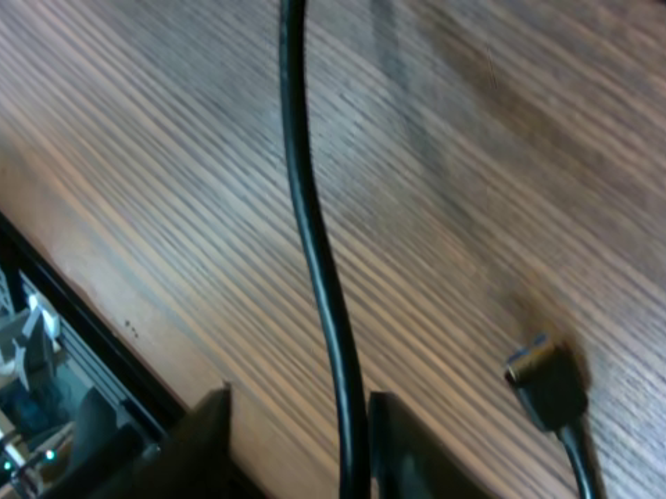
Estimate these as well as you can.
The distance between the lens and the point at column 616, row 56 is 8.5 centimeters.
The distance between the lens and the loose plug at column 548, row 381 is 11.5 centimeters.
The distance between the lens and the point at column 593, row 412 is 12.2 centimeters.
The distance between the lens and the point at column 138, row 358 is 30.7 centimeters.
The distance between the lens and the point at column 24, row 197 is 29.6 centimeters.
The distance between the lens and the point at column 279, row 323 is 18.6 centimeters.
